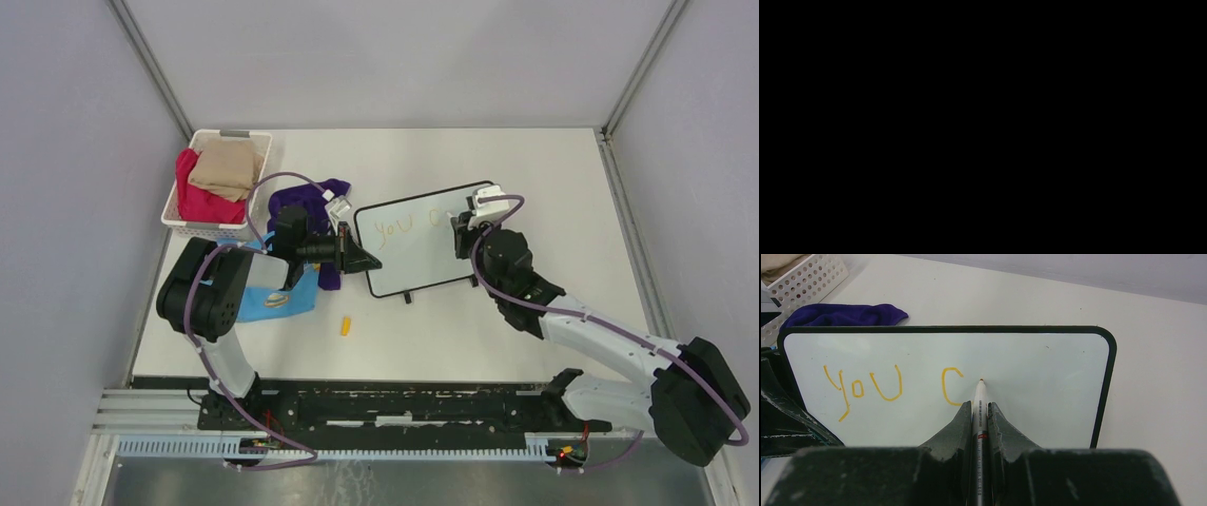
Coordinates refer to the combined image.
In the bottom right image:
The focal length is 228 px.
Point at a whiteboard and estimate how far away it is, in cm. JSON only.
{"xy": [1035, 354], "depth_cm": 18.6}
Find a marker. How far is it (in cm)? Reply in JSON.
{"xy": [980, 406], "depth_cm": 13.4}
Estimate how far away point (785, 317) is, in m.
0.445
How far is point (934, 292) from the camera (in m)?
0.511
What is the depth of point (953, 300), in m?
0.496
